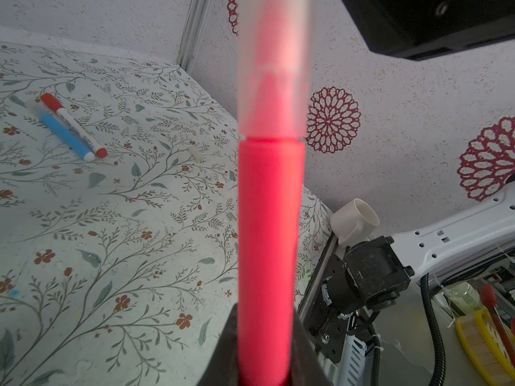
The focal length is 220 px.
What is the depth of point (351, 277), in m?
0.35
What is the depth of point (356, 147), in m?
0.60
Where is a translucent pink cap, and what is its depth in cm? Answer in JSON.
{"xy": [275, 30], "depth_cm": 4.0}
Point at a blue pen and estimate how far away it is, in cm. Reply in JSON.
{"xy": [49, 120], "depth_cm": 33.8}
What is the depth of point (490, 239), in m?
0.29
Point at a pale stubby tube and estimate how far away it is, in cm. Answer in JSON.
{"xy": [273, 64], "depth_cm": 4.2}
